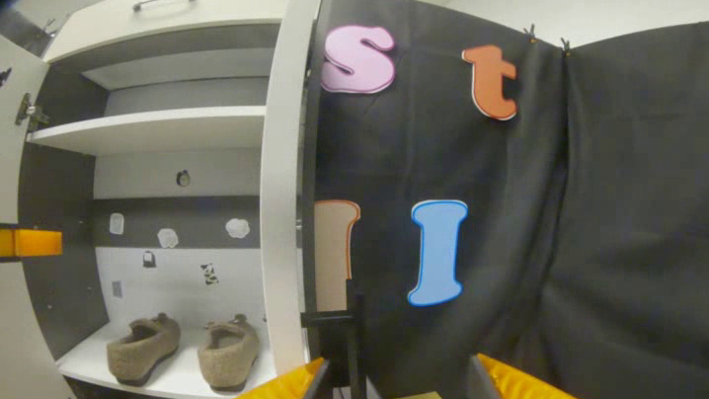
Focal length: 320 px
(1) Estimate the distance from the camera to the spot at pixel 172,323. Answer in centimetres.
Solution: 53.3 cm
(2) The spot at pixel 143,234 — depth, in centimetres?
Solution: 58.7 cm
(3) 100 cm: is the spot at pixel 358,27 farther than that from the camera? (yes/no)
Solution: no
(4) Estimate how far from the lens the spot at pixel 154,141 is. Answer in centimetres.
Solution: 48.4 cm
